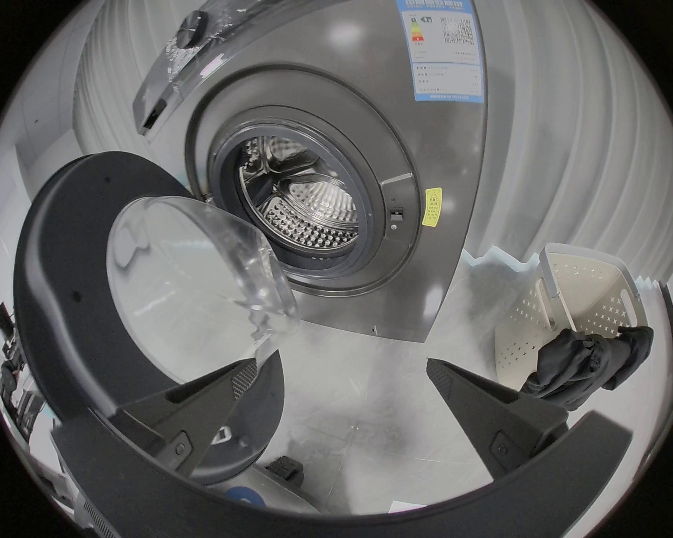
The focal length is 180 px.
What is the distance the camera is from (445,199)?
196 mm

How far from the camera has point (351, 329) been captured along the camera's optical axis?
2.004ft

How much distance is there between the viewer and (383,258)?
314mm

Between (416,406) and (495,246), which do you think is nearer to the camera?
(416,406)

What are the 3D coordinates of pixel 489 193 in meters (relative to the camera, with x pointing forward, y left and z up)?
(0.493, -0.533, 0.261)

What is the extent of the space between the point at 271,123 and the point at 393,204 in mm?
192

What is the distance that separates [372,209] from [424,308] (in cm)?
26.3

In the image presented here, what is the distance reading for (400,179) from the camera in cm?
20.3

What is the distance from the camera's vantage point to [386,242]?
28.7 centimetres

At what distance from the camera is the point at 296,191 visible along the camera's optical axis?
1.849 feet

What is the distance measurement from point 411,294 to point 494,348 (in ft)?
1.42

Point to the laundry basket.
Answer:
(595, 295)

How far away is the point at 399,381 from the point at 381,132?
0.60 meters

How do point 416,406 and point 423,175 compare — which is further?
point 416,406

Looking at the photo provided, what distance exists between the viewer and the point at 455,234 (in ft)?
0.74

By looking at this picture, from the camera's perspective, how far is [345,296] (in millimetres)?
439

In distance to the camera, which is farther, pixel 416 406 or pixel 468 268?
pixel 468 268

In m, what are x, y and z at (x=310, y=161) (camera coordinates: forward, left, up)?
(0.480, 0.077, 0.308)
